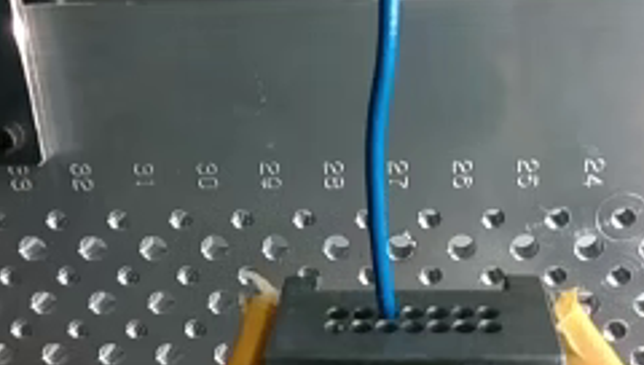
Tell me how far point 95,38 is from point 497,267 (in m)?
0.141

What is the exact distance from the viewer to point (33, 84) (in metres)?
0.252

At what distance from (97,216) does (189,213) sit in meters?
0.030

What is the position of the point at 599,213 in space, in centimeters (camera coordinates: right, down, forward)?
(8.6, 0.9, 24.3)

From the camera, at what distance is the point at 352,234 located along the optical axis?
0.258 metres

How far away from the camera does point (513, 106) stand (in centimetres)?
23.6

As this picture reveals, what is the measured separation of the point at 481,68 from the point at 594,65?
0.032 meters

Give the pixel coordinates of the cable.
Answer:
(385, 92)

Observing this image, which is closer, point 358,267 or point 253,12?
point 253,12

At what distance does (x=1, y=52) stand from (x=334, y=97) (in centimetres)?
9.8

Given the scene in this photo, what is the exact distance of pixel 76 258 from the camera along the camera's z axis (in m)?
0.274

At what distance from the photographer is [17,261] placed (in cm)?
27.8

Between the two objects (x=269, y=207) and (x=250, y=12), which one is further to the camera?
(x=269, y=207)

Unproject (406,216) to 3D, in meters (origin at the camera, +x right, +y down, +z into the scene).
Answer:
(0.027, 0.011, 0.253)

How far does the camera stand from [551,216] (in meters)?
0.248

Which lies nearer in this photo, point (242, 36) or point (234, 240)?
point (242, 36)

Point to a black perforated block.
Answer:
(417, 334)

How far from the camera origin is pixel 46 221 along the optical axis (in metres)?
0.271

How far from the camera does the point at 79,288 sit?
278mm
